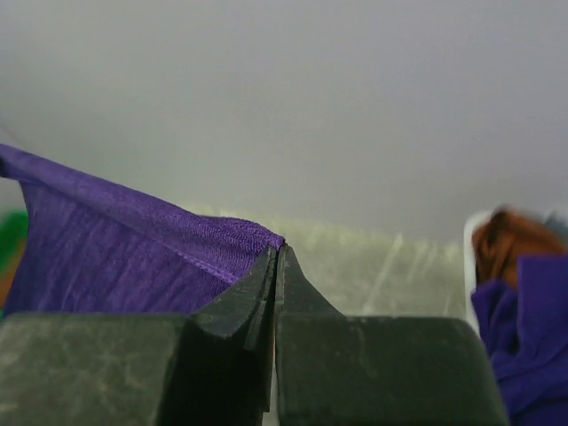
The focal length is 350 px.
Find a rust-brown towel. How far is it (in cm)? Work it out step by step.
Position in the image: (509, 235)
Opposite edges: (476, 270), (541, 225)
Apparent size = sqrt((541 - 476)^2 + (270 - 225)^2) = 79 px
Physical size ≈ 10.3 cm
Depth = focal length * physical size / apparent size = 350 * 10.3 / 79 = 45.6 cm
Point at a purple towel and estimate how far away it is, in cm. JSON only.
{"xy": [524, 324], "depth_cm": 42.9}
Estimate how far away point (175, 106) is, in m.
0.546
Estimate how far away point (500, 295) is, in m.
0.455
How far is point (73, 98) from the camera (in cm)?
60.2
